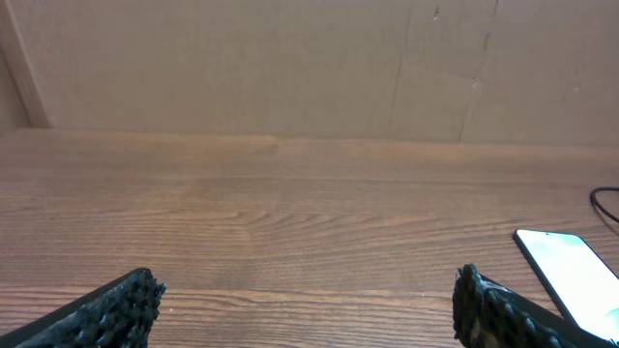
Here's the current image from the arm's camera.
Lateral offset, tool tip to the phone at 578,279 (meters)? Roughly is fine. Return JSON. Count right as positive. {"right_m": 0.27}
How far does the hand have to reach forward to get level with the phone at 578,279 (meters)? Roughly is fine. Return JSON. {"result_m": 0.17}
